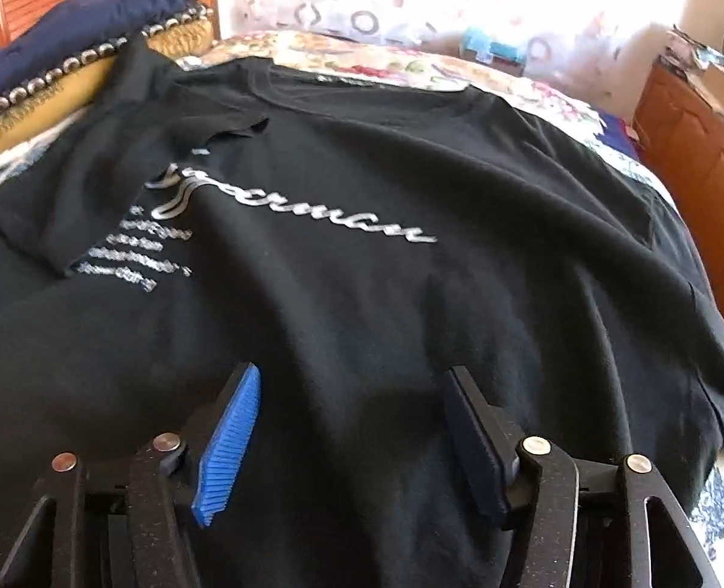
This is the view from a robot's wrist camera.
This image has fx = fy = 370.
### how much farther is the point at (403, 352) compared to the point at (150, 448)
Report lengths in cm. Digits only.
6.5

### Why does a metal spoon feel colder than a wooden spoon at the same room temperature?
Metal conducts heat away from the hand more quickly than wood does.

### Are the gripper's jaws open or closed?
Open.

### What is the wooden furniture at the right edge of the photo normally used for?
It appears to be a wooden cabinet or dresser, which is normally used for storing belongings.

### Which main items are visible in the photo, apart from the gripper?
A black T-shirt, a floral bedspread, cushions, a curtain and wooden furniture.

